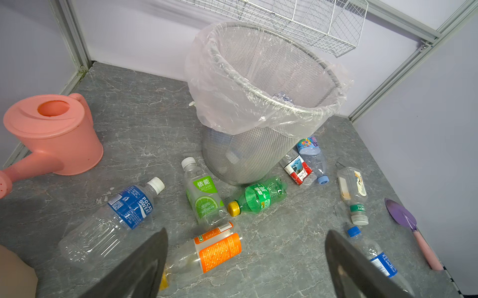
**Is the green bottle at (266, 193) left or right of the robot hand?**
right

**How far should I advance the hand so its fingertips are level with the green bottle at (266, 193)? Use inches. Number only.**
9.7

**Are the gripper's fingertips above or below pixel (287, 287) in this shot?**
above

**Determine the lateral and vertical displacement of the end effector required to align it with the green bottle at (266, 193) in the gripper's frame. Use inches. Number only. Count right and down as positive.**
(2.4, 7.2)

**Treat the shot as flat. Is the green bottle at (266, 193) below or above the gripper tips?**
above

